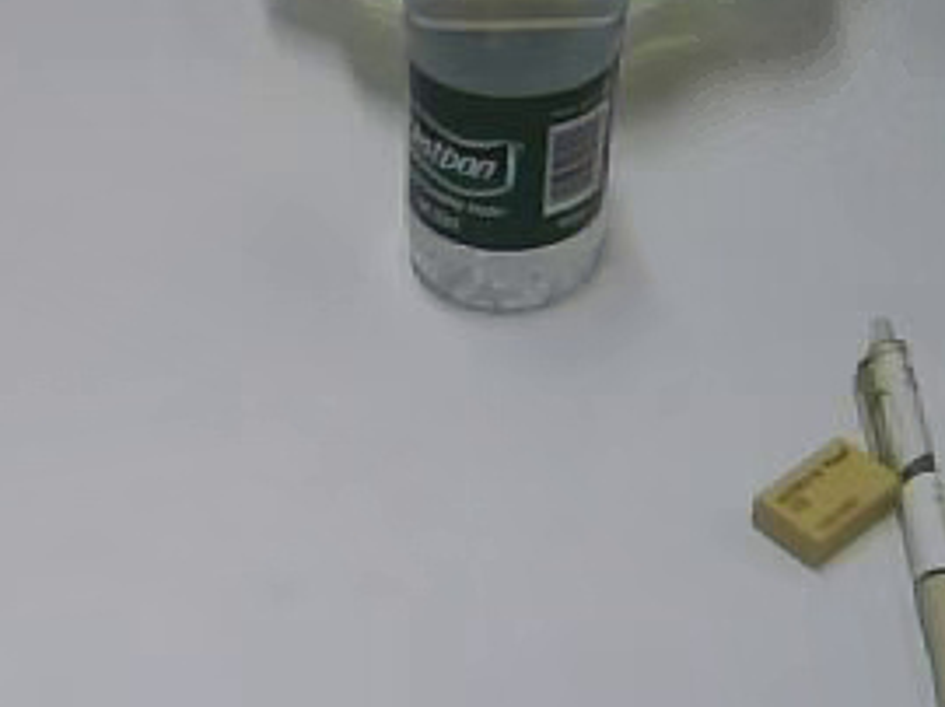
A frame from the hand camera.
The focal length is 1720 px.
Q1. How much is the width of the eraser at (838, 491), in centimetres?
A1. 2.2 cm

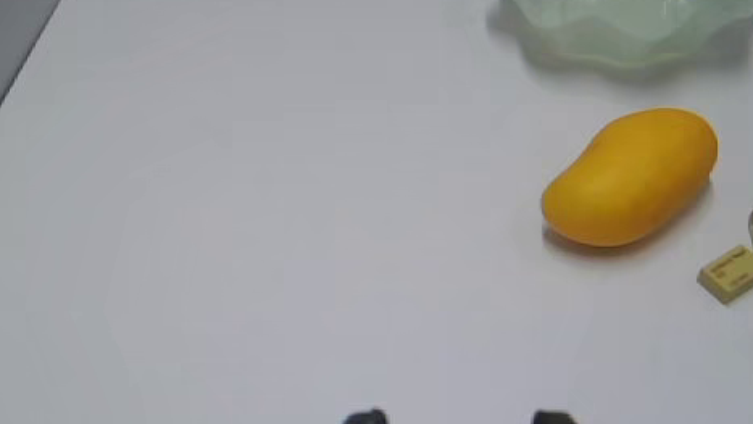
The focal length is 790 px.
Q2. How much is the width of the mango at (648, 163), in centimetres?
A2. 6.4 cm

